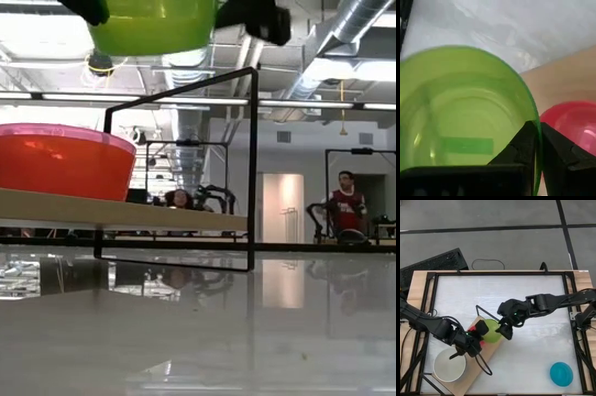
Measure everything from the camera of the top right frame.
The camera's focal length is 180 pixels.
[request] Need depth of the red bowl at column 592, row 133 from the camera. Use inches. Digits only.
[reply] 8.1
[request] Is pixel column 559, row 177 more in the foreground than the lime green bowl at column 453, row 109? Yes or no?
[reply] Yes.
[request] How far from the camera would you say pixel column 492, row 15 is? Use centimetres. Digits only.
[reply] 35.8
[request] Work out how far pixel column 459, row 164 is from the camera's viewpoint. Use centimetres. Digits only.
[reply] 14.8
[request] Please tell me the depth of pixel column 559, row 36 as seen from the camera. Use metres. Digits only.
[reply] 0.273
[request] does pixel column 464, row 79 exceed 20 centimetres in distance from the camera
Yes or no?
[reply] No.
